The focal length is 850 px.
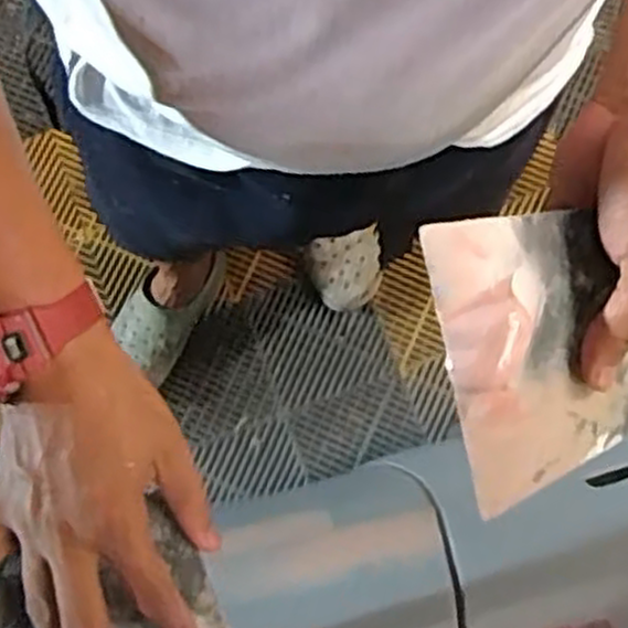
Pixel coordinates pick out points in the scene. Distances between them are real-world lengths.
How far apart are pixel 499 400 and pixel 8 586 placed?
282mm

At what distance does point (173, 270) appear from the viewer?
4.366 feet

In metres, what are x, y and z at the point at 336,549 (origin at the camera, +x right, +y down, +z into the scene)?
(0.015, 0.164, 0.612)

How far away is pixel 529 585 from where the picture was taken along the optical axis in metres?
0.531

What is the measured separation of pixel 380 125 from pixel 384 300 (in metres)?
1.028

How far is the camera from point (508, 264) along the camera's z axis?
399mm

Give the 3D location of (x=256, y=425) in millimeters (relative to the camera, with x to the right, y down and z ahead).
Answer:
(-96, 180, 1414)

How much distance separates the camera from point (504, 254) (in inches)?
15.69

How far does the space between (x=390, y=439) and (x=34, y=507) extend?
102.6 cm

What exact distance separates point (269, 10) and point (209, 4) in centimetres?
2.5

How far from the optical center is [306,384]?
1438 mm

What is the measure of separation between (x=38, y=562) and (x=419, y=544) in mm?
265

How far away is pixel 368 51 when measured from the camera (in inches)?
13.88

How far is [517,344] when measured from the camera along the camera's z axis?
1.331 feet

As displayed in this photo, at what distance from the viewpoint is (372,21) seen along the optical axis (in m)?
0.336

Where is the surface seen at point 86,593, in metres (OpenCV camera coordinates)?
(-0.112, 0.136, 0.425)

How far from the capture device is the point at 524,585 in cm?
53.2

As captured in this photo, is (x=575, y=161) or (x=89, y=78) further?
(x=89, y=78)

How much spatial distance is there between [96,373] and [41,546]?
89mm
